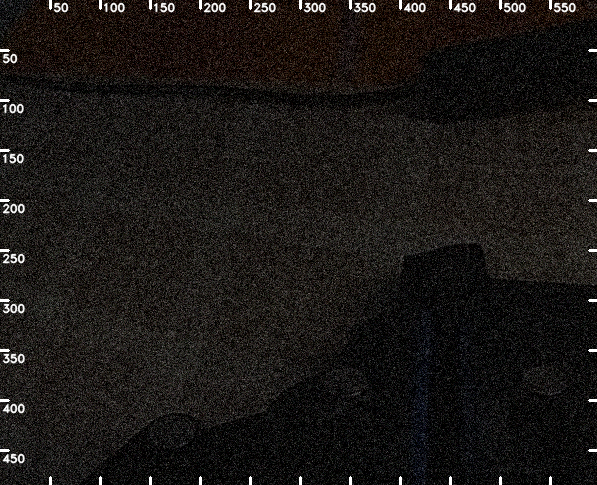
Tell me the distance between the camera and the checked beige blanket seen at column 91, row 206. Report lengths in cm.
~19.3 cm
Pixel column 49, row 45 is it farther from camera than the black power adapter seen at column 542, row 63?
yes
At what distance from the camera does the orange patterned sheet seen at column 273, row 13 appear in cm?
~22.0 cm
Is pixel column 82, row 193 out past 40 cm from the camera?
no
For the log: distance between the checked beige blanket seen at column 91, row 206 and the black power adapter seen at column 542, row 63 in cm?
~16.2 cm
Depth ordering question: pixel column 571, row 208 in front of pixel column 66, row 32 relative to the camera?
yes
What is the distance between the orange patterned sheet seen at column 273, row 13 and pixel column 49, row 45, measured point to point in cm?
~12.9 cm
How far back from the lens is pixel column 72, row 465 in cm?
~15.0 cm
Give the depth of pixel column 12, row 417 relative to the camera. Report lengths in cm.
~16.3 cm
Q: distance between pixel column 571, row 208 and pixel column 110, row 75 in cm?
~19.2 cm
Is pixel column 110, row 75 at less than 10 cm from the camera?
no
